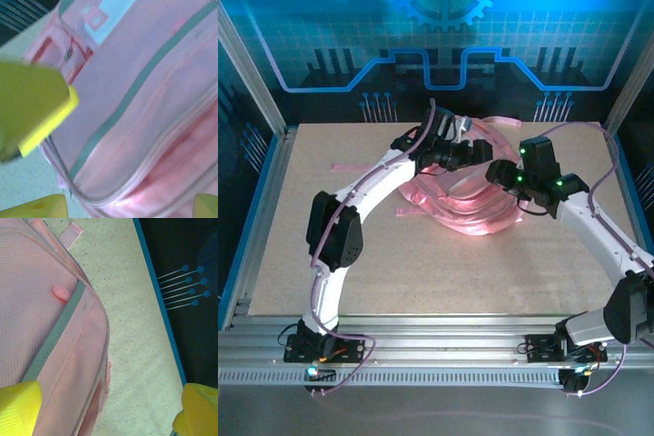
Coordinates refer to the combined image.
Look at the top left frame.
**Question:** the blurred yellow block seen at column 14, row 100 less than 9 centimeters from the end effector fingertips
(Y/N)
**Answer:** Y.

